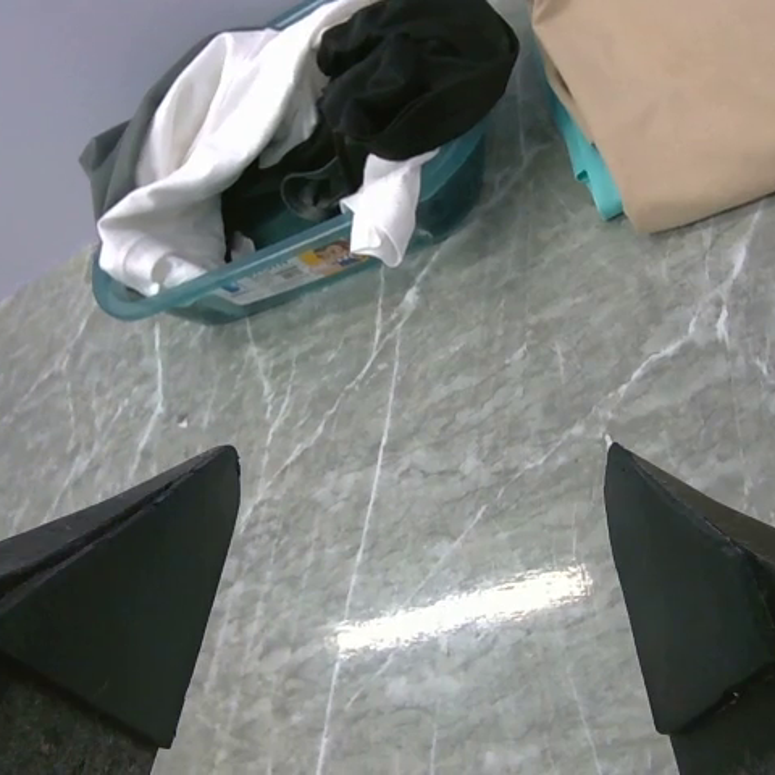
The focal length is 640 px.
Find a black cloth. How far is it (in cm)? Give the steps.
Location: (418, 68)
Edges: (331, 79), (507, 79)
Apparent size = 507 - 331 = 176 px
Actual size ~ 11.0 cm
Distance = focal length * actual size / apparent size = 640 * 11.0 / 176 = 40.0 cm
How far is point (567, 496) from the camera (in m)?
0.365
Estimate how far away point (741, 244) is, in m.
0.366
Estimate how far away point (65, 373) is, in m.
0.661
